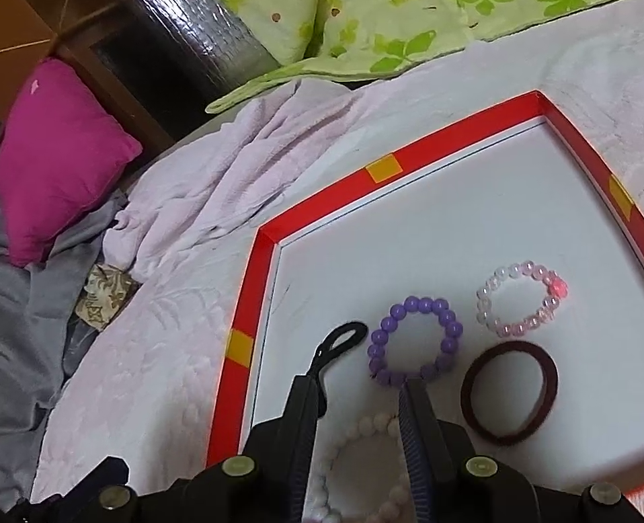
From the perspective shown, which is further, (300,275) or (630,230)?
(300,275)

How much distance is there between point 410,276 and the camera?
0.258m

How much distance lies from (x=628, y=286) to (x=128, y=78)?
1003 millimetres

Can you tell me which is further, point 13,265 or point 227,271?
point 13,265

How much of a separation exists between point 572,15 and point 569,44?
0.336ft

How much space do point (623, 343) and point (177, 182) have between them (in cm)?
59.1

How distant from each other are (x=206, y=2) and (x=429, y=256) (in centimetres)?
88.1

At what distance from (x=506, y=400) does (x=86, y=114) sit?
2.770 feet

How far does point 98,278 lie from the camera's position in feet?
2.067

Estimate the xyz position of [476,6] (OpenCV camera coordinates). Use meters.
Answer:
(0.227, -0.395, 0.513)

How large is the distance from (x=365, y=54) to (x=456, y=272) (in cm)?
48.6

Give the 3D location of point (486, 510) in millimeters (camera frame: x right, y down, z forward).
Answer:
(31, 48, 64)

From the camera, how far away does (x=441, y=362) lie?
20.3cm

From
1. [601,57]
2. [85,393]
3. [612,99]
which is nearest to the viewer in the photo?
[612,99]

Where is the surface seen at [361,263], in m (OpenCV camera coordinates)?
(0.029, 0.002, 0.296)

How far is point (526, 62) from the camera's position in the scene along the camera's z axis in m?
0.363

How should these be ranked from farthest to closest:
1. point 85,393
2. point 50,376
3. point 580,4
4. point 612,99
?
point 50,376 → point 85,393 → point 580,4 → point 612,99

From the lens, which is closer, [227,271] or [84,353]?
[227,271]

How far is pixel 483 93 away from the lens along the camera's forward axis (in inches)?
14.53

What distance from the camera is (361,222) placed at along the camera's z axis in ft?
1.069

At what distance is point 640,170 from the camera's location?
0.647 ft

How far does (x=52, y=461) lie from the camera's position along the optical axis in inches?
17.25

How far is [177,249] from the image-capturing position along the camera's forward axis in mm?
594
